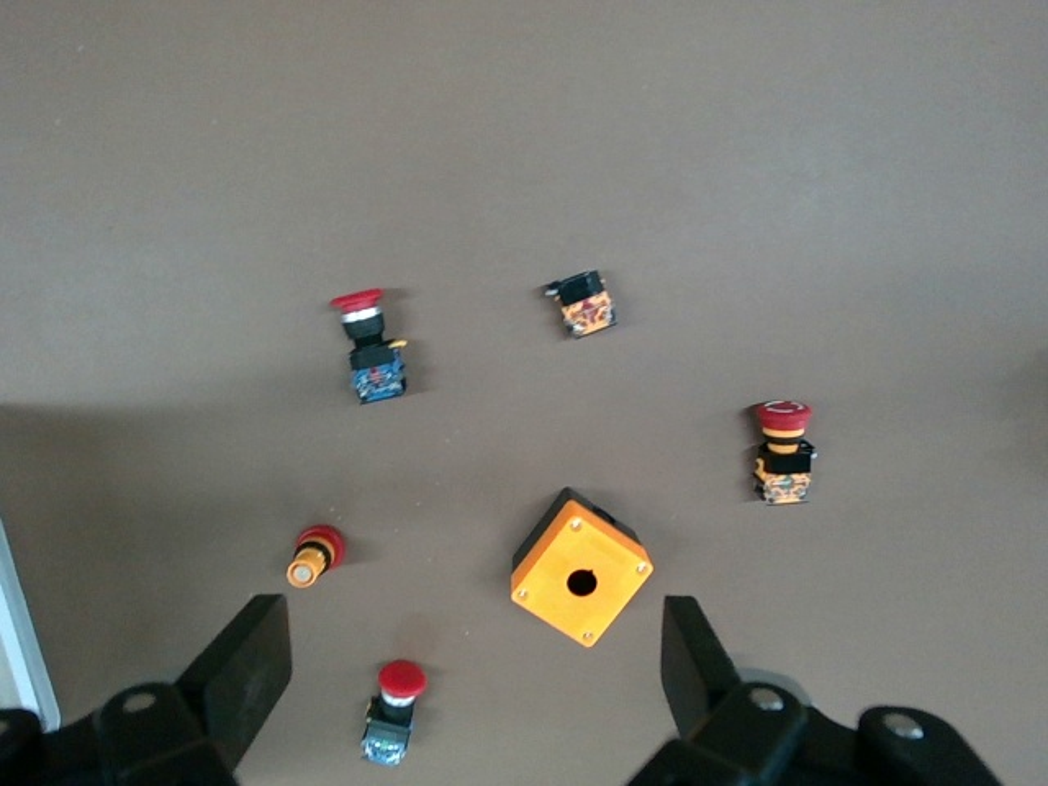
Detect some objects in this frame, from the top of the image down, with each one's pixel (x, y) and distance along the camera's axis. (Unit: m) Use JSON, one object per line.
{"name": "red emergency stop button", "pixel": [362, 300], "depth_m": 0.439}
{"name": "red emergency stop button", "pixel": [772, 415], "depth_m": 0.467}
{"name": "yellow button box", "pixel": [578, 569], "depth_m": 0.446}
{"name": "red emergency stop button", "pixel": [403, 680], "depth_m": 0.508}

